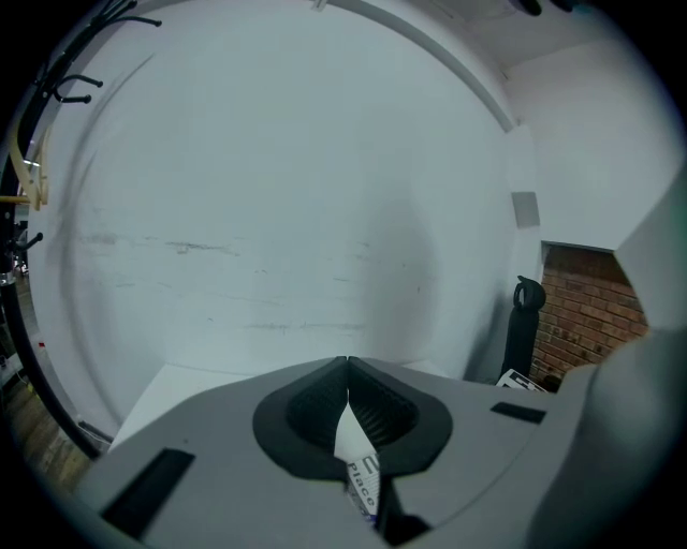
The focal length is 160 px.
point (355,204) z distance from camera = 34.5 cm
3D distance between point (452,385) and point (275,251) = 32.5 cm
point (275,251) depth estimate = 30.5 cm
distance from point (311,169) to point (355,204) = 12.0 cm
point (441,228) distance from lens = 45.1 cm
